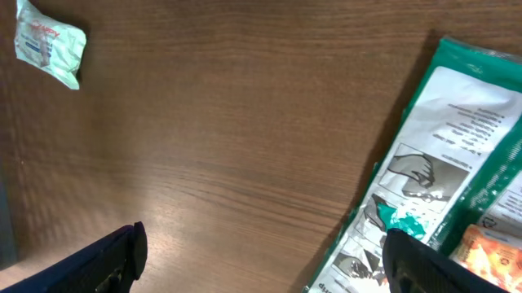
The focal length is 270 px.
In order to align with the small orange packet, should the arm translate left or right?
Right.
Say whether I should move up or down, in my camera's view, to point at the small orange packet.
Down.
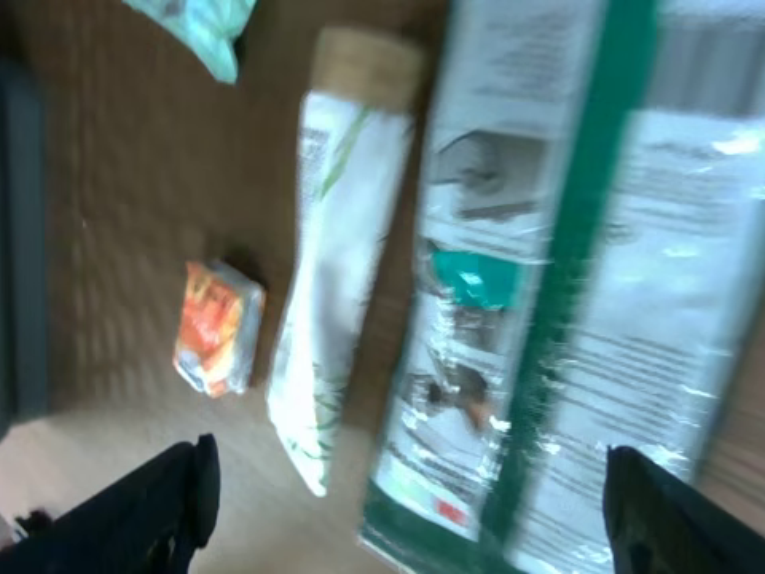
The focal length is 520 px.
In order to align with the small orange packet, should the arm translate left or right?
Left.
